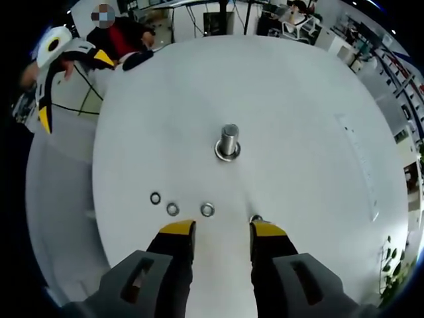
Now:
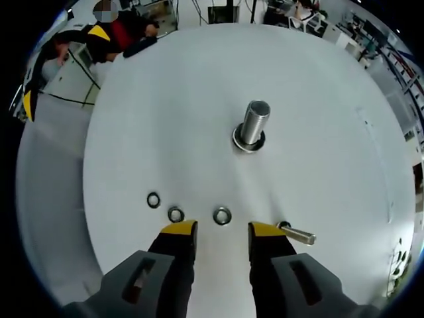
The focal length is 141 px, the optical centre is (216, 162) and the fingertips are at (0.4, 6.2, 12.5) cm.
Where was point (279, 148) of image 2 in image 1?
[256, 155]
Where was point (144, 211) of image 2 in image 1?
[148, 207]
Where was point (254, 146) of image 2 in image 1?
[232, 156]
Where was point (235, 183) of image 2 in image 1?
[218, 185]
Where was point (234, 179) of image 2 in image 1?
[217, 181]
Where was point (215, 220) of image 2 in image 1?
[202, 213]
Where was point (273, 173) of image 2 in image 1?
[248, 176]
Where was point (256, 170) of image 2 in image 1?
[235, 174]
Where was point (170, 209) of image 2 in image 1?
[168, 205]
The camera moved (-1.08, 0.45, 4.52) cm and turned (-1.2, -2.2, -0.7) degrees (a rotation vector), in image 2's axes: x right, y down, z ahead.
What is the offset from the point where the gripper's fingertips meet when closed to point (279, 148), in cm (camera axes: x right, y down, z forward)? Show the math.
Same point in image 1: (256, 155)
Lens distortion: too large to triangulate
Depth ≈ 15.6 cm
Right of the camera ≈ 7.6 cm
Down from the camera ≈ -1.6 cm
From the fingertips = (right, down, depth) - fingertips = (7.6, -1.6, 15.6) - (0.4, 6.2, 12.5) = (7.2, -7.8, 3.1) cm
Between the fingers? no
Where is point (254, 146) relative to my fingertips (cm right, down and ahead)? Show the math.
Same point in image 1: (232, 156)
Lens distortion: too large to triangulate
Depth ≈ 14.0 cm
Right of the camera = (x - centre x) × depth / focal length = (254 - 216) × 14.0 / 141 = 3.8 cm
Down from the camera = (y - centre y) × depth / focal length = (146 - 162) × 14.0 / 141 = -1.6 cm
From the fingertips = (right, down, depth) - fingertips = (3.8, -1.6, 14.0) - (0.4, 6.2, 12.5) = (3.4, -7.8, 1.5) cm
Between the fingers? no
